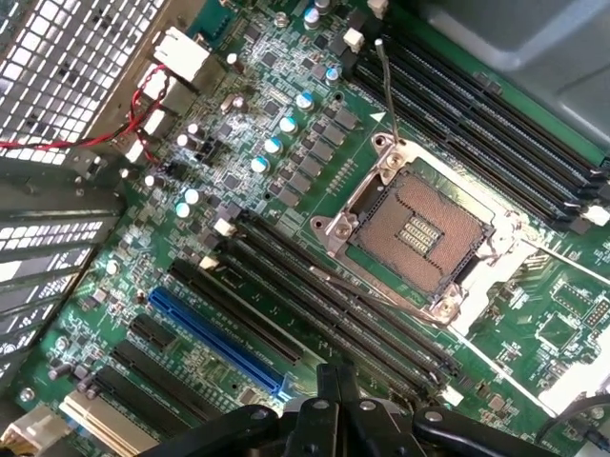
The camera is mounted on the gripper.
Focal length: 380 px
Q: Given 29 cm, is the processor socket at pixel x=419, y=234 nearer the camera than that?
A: Yes.
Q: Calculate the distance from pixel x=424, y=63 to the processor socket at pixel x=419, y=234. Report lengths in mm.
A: Looks like 91 mm.
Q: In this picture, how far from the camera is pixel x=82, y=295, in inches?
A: It's 8.9 in away.
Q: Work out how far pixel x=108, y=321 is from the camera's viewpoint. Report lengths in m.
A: I'd say 0.226 m.
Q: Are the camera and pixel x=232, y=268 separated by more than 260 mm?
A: No.
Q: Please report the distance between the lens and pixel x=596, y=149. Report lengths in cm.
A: I'd estimate 19.3 cm.
